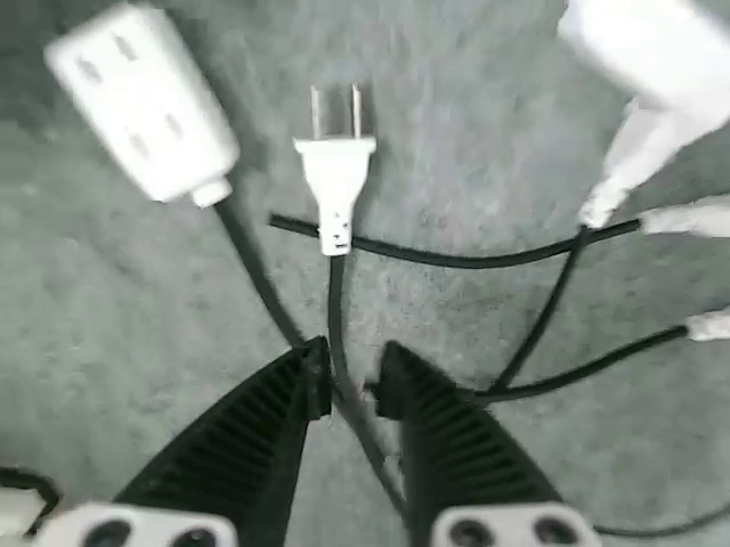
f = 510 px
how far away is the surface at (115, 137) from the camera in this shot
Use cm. approximately 14.7 centimeters
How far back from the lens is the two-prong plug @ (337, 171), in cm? approximately 15.9 centimeters
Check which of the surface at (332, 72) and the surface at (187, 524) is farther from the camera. the surface at (332, 72)
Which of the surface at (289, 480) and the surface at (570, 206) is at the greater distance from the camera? the surface at (570, 206)
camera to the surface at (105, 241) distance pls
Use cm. approximately 17.9 centimeters
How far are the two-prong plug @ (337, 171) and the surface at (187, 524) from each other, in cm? approximately 11.2 centimeters
